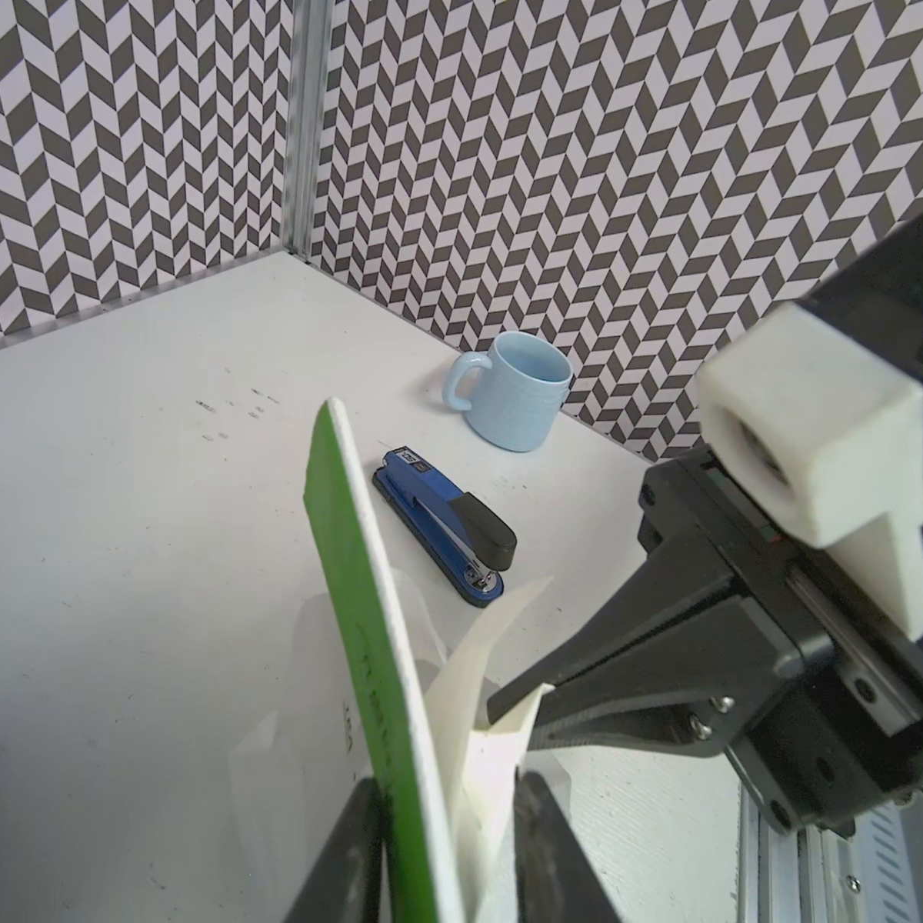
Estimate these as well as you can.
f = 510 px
[INFO] claw tip to the blue-black stapler at pixel [469, 540] distance: 0.318 m
